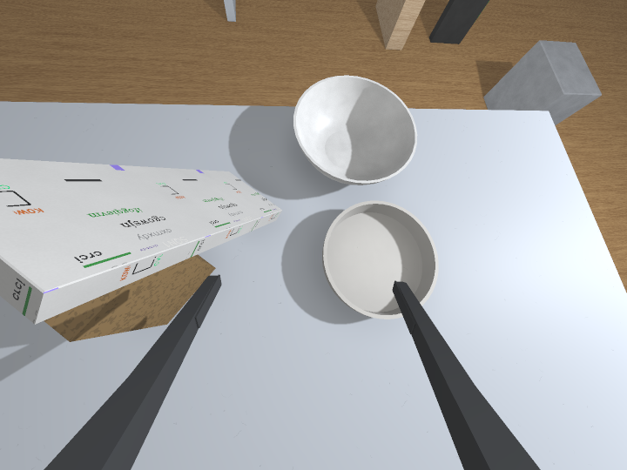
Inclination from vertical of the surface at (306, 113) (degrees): 29
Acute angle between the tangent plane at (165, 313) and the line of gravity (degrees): 0
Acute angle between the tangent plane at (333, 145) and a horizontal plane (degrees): 0
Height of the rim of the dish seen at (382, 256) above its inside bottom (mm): 22
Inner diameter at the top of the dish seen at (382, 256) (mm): 127
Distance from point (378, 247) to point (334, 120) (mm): 189
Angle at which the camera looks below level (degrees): 73
